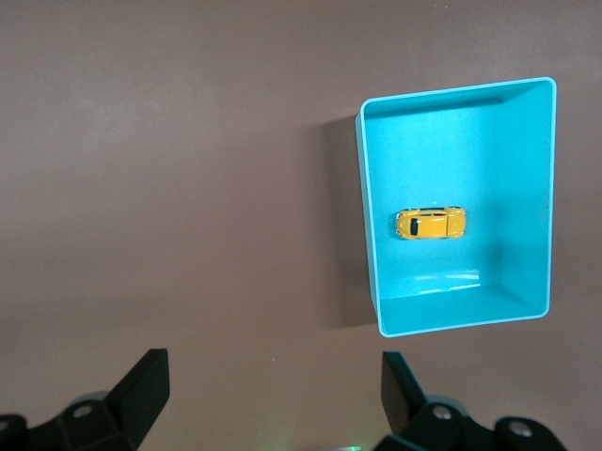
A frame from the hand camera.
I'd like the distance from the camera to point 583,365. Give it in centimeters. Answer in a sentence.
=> The distance between the lens and point 583,365 is 63.2 cm.
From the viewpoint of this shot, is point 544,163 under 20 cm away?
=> Nope
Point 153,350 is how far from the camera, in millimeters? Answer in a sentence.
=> The estimated depth of point 153,350 from the camera is 144 mm.
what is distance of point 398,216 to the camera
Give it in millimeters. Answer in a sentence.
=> The camera sees point 398,216 at a depth of 558 mm.
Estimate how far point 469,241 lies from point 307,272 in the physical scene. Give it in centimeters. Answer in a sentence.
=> Measured in 3D, the distance from point 307,272 to point 469,241 is 26.4 cm.
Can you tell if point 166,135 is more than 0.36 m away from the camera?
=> Yep
